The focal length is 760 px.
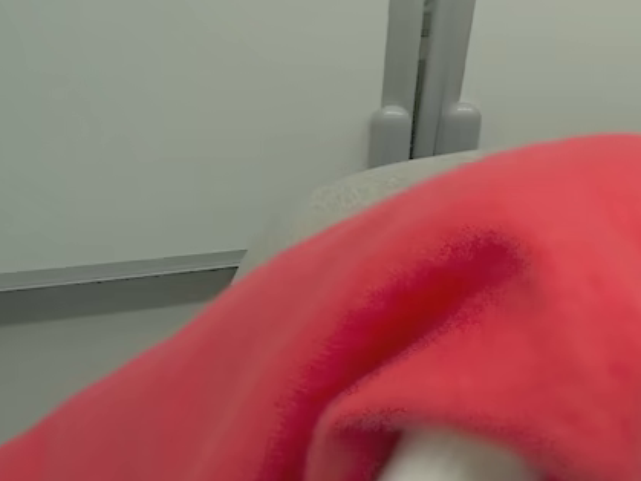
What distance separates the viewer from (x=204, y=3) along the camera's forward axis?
0.646m

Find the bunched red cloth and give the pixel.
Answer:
(433,354)

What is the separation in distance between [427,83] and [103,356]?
391 millimetres

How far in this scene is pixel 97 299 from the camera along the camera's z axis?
2.812 feet

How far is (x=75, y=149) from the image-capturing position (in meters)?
0.717

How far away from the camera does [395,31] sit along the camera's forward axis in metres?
0.684

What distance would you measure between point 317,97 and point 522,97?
0.684 ft

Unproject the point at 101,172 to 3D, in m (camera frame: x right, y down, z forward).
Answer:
(-0.184, -0.063, 0.735)

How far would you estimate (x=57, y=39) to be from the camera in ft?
2.140

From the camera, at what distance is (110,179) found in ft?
2.435

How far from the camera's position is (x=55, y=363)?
0.793m

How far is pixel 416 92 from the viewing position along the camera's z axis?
0.729 metres

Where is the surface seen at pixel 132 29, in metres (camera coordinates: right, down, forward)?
(-0.148, -0.171, 0.654)
